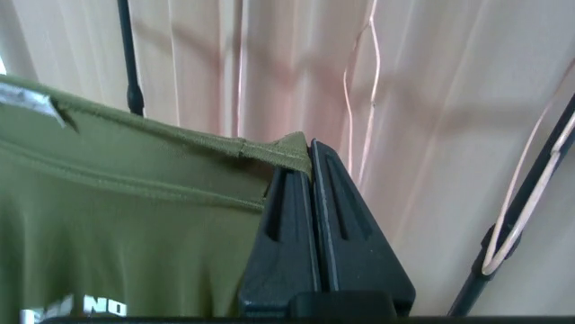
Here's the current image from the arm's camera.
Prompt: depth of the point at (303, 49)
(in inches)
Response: 24.0 inches

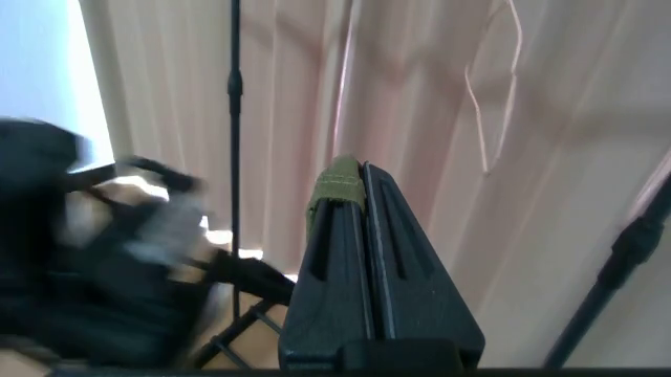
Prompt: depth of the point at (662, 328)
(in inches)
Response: 26.5 inches

